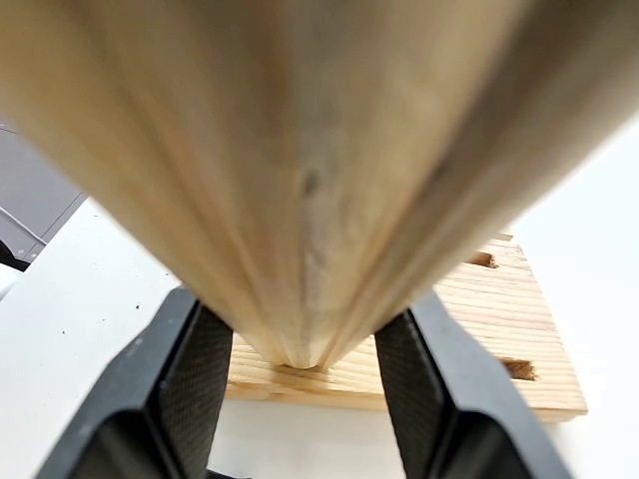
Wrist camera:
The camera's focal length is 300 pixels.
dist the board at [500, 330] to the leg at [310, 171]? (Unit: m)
0.14 m
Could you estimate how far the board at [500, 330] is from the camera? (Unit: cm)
15 cm
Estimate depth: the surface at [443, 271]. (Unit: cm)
6 cm
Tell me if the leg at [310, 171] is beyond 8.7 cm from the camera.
No
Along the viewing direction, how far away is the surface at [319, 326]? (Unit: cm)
7 cm
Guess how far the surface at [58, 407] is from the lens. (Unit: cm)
15 cm
